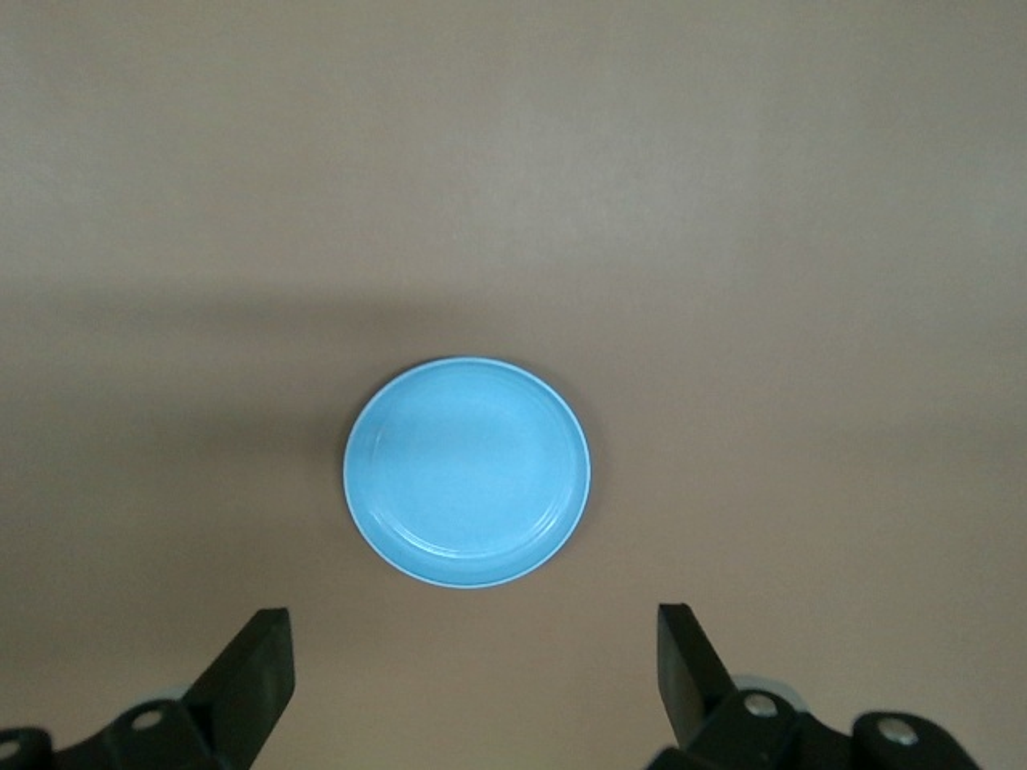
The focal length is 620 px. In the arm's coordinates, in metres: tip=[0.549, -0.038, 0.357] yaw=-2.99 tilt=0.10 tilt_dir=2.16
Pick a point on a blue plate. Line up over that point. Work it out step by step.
Blue plate: at (466, 466)
Going straight down, the gripper lands at: (480, 374)
Error right in the picture ~ -0.014 m
Error up in the picture ~ -0.080 m
Picture right, in the arm's axes = (cos(yaw), sin(yaw)) = (cos(-2.99), sin(-2.99)) = (-0.989, -0.151)
Picture up, in the arm's axes = (-sin(yaw), cos(yaw)) = (0.151, -0.989)
Move = error right * picture right + error up * picture up = -0.014 * (-0.989, -0.151) + (-0.080) * (0.151, -0.989) = (0.002, 0.081) m
Target = tip + move = (0.549, -0.038) + (0.002, 0.081) = (0.551, 0.043) m
Length of the move = sqrt(0.002**2 + 0.081**2) = 0.081 m
Already lined up (within 0.02 m)? 0.081 >= 0.02, so no
